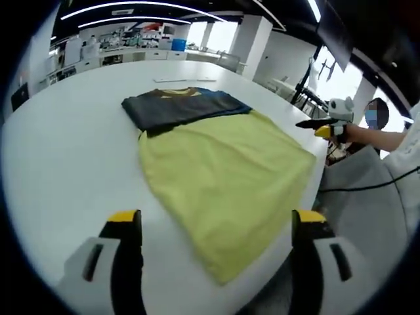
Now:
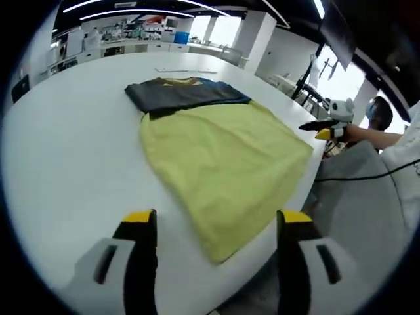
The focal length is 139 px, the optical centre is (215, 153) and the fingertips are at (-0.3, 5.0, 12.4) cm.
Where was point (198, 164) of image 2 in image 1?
[199, 185]
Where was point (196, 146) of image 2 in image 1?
[196, 165]
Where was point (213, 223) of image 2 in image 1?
[217, 247]
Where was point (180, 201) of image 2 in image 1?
[182, 225]
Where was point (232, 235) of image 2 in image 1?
[236, 257]
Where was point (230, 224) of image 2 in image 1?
[233, 245]
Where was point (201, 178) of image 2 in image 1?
[202, 200]
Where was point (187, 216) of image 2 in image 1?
[189, 240]
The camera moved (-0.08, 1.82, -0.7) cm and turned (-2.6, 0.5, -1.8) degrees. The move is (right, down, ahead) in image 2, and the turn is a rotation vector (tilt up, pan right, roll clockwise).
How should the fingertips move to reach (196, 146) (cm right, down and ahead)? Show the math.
Same point in image 1: (196, 165)
Lens distortion: small
Corrected for the turn = (196, 165) rotated by (2.6, -0.5, 1.8) degrees = (195, 158)
Shift in y = 158 - 146 = 12 px
Pixels from centre = 158 - 153 = 5 px
Depth = (focal length × move down - pixels from centre × move ahead) / shift = (139 × 1.82 - 5 × (-0.7)) / 12 = (252.98 - (-3.5)) / 12 = 256.48 / 12 = 21.4 cm
Right of the camera = (x - centre x) × depth / focal length = (196 - 215) × 21.4 / 139 = -2.9 cm
Down from the camera = (y - centre y) × depth / focal length = (146 - 153) × 21.4 / 139 = -1.1 cm
From the fingertips = (right, down, depth) - fingertips = (-2.9, -1.1, 21.4) - (-0.3, 5.0, 12.4) = (-2.6, -6.1, 9.0) cm
Would closing now pinch that exact spot? no
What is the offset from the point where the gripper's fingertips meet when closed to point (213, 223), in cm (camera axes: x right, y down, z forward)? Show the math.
Same point in image 1: (217, 247)
Lens distortion: too large to triangulate
Depth by eye ≈ 13.1 cm
Right of the camera ≈ -0.2 cm
Down from the camera ≈ 7.3 cm
From the fingertips = (right, down, depth) - fingertips = (-0.2, 7.3, 13.1) - (-0.3, 5.0, 12.4) = (0.1, 2.3, 0.7) cm
Would closing now pinch that exact spot? no
